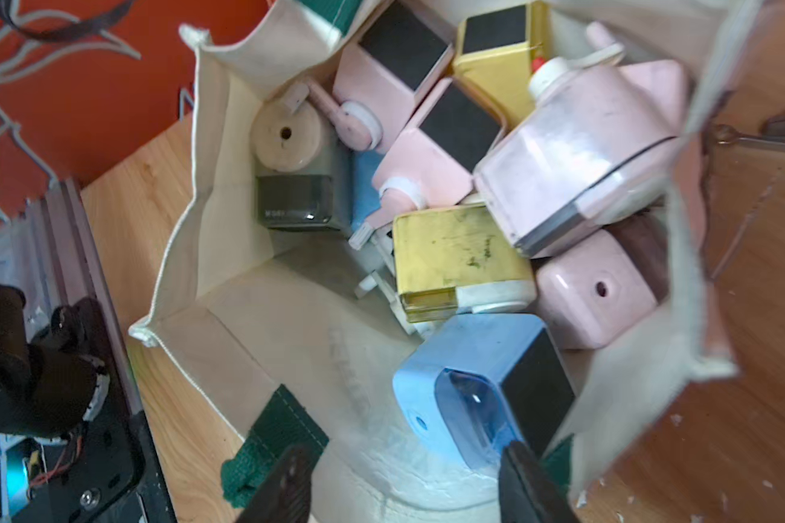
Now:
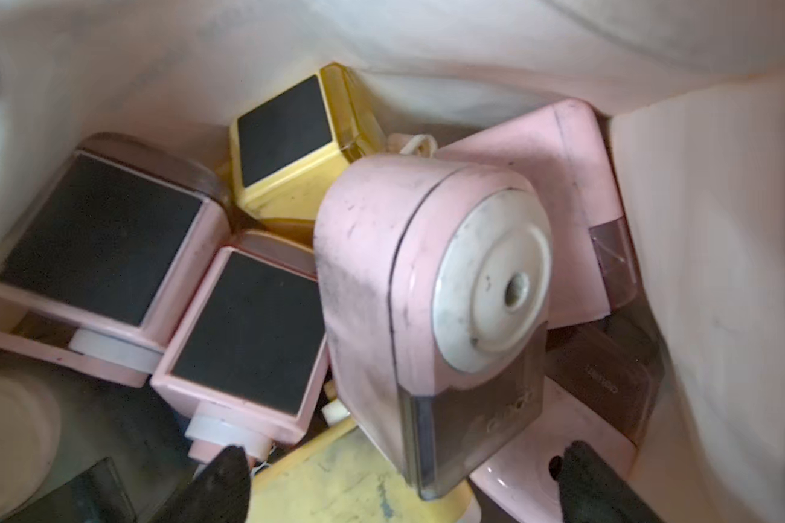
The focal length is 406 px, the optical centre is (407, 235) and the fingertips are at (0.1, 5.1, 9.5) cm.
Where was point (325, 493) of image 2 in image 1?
[454, 231]
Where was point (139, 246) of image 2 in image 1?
[414, 57]
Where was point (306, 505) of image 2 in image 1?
[441, 232]
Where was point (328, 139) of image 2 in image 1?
[523, 40]
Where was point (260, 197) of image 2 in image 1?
[469, 62]
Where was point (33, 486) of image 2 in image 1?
[300, 165]
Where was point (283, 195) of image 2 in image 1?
[483, 66]
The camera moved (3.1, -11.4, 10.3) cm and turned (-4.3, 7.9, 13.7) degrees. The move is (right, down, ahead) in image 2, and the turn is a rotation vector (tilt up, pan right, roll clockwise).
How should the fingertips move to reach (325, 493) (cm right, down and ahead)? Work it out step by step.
In image 1: (454, 231)
Lens distortion: small
Without the rotation = (454, 231) rotated by (4.3, -7.9, -13.7) degrees = (392, 196)
Disparity in y = 196 - 493 = -297 px
Pixels from centre = 196 - 235 = -39 px
Depth = (focal length * move down - pixels from centre * move ahead) / disparity = (406 * (-11.4) - (-39) * 10.3) / (-297) = (-4628.4 - (-401.7)) / (-297) = -4226.7 / (-297) = 14.2 cm
Right of the camera: about -2.8 cm
Down from the camera: about 8.5 cm
From the fingertips = (right, down, depth) - fingertips = (-2.8, 8.5, 14.2) - (0.1, 5.1, 9.5) = (-2.9, 3.4, 4.7) cm
Is that point where the fingertips would close? no
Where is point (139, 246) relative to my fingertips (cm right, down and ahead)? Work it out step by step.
In image 1: (414, 57)
Lens distortion: small, but non-square pixels can throw off triangulation
Depth by eye: about 13.6 cm
Right of the camera = (x - centre x) * depth / focal length = (139 - 407) * 13.6 / 406 = -9.0 cm
Down from the camera = (y - centre y) * depth / focal length = (246 - 235) * 13.6 / 406 = 0.4 cm
From the fingertips = (right, down, depth) - fingertips = (-9.0, 0.4, 13.6) - (0.1, 5.1, 9.5) = (-9.1, -4.7, 4.1) cm
Is that point where the fingertips would close? no
